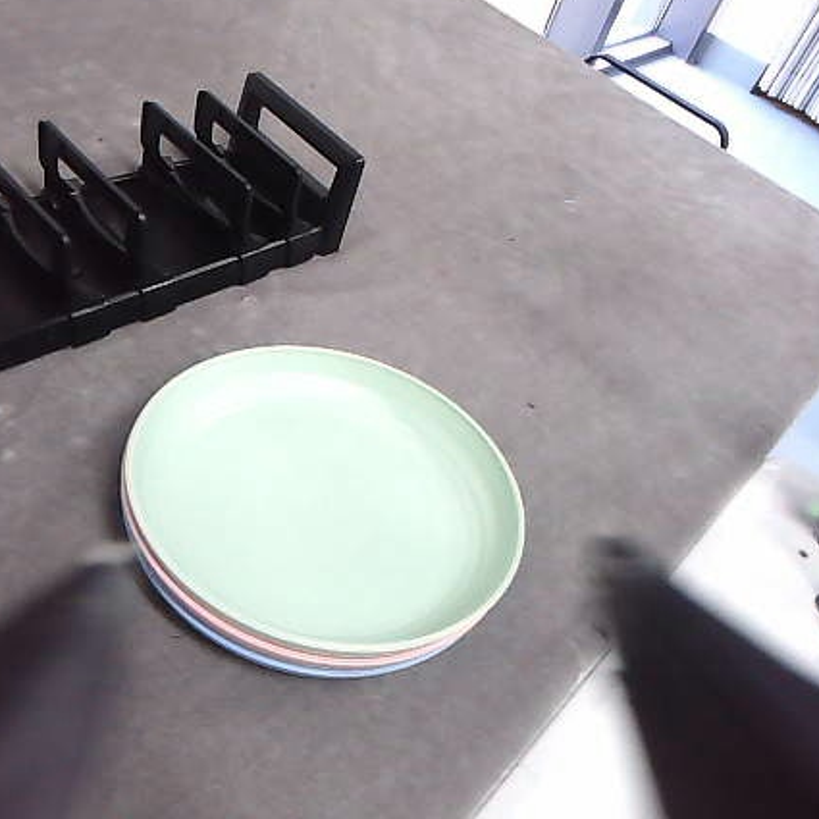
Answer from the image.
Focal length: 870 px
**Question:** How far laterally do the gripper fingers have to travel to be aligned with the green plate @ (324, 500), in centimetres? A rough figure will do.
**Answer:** 2 left

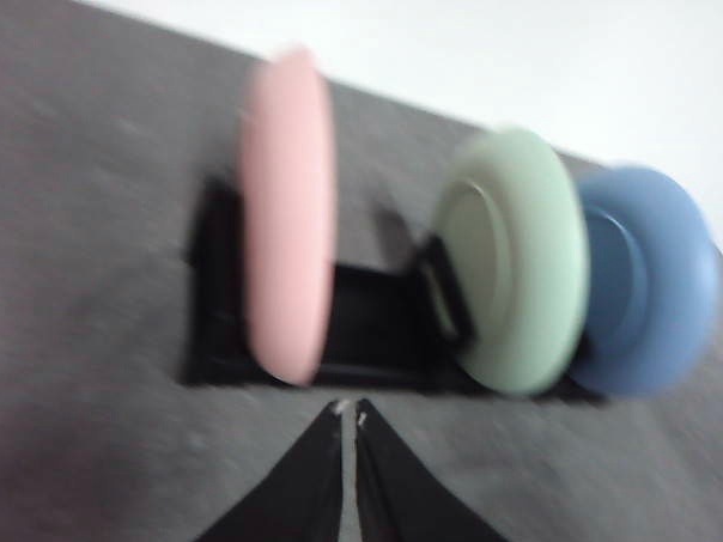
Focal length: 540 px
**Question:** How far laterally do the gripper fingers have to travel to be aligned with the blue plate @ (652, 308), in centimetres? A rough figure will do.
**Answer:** 22 right

